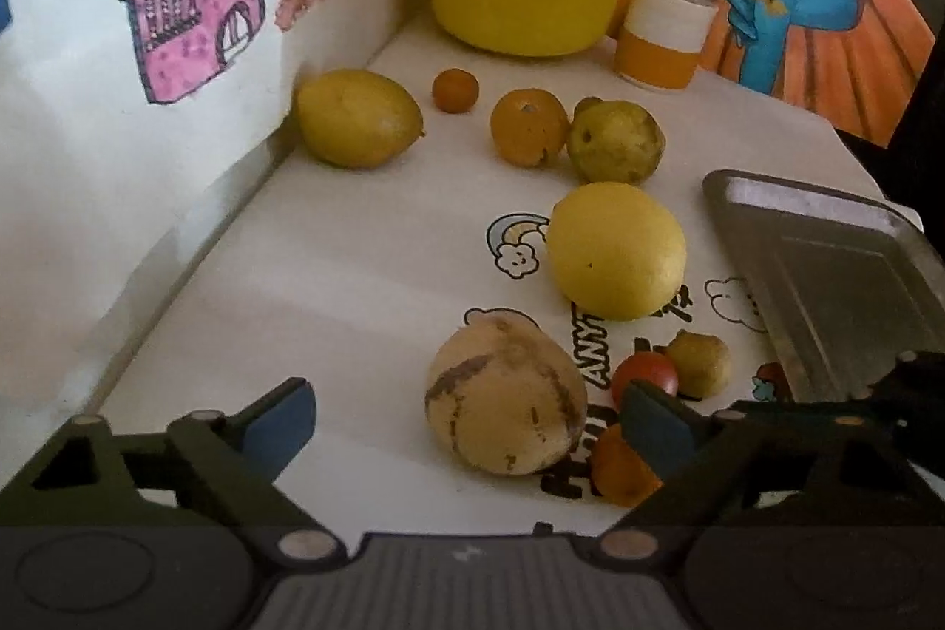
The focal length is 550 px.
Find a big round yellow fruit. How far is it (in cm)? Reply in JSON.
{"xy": [617, 248], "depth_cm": 20.0}
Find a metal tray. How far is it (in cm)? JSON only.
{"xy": [847, 285], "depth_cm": 27.5}
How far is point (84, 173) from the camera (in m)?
0.124
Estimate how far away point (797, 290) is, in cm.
26.6
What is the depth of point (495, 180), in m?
0.301
